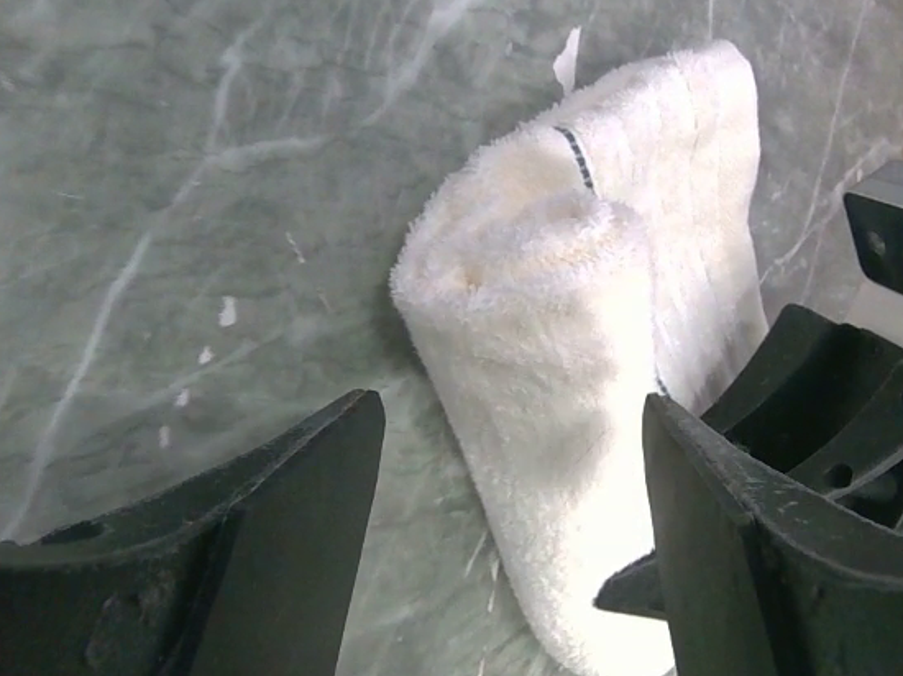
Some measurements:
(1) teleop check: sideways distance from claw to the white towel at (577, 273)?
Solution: 0.6 in to the right
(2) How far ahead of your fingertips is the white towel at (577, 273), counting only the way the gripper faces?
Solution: Approx. 1.2 in
